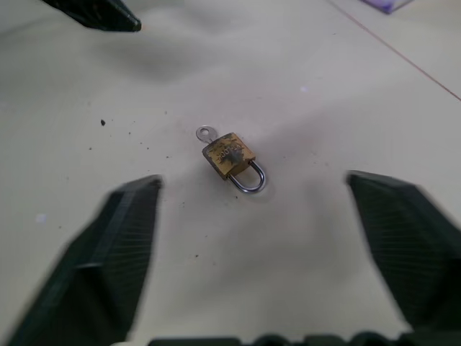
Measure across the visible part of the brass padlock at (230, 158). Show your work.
Real span ≈ 2.3 cm
Edges: (217, 171), (245, 145)
Apparent span = √((245 − 217)² + (171 − 145)²) = 38 px
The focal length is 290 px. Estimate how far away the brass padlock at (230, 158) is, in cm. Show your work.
Depth = focal length × real span ÷ apparent span = 290 × 2.3 ÷ 38 = 17.6 cm
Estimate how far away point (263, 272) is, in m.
0.137
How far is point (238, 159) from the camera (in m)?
0.162
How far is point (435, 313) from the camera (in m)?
0.066
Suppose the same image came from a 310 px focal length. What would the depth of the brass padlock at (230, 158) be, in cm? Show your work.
Depth = focal length × real span ÷ apparent span = 310 × 2.3 ÷ 38 = 18.8 cm
